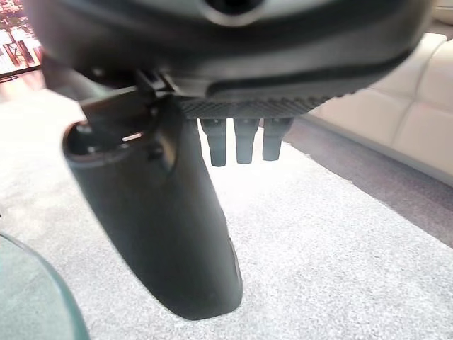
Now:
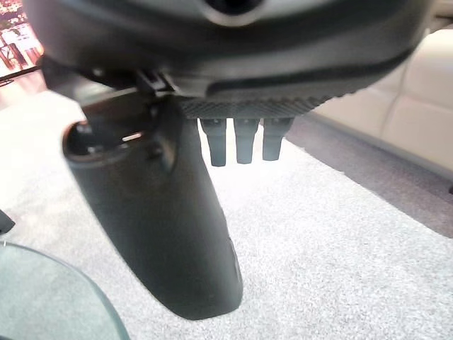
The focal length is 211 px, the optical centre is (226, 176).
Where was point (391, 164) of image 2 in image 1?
[401, 176]
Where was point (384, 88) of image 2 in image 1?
[398, 95]
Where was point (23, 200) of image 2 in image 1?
[12, 192]
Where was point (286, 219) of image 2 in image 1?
[290, 227]
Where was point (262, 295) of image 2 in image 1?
[262, 307]
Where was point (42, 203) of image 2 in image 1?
[31, 196]
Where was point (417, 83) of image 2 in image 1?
[434, 89]
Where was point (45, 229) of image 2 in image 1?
[31, 224]
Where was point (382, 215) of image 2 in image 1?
[393, 227]
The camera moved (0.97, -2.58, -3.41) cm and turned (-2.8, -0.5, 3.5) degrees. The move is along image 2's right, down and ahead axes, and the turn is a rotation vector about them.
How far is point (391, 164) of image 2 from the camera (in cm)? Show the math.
Match in image 1: (401, 176)
Lens distortion: small
With the camera's turn undone = (401, 176) rotated by (2.8, 0.5, -3.5) degrees = (404, 155)
Parallax in x = 404 - 391 = 13 px
Pixels from centre = 404 - 226 = 178 px
Depth = (focal length * move right - pixels from centre * move ahead) / parallax = (211 * 0.97 - 178 * (-3.41)) / 13 = (204.67 - (-606.98)) / 13 = 811.65 / 13 = 62.4 cm
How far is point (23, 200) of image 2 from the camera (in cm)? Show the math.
Match in image 1: (12, 192)
Lens distortion: small
With the camera's turn undone = (12, 192) rotated by (2.8, 0.5, -3.5) degrees = (18, 194)
Parallax in y = 194 - 200 = -6 px, too small to triangulate
Depth ≈ 87.5 cm
